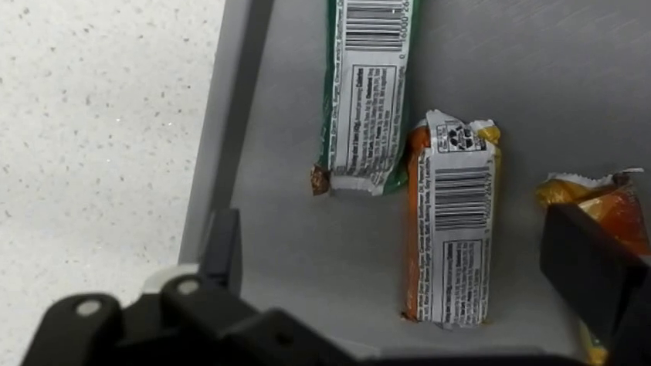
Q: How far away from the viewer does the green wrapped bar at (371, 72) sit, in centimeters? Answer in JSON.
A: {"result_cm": 26.4}
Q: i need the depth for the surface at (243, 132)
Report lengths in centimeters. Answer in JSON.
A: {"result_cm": 29.0}
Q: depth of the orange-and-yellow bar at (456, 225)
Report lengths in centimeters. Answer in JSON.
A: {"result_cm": 27.8}
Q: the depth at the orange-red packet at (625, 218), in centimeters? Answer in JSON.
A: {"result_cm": 27.6}
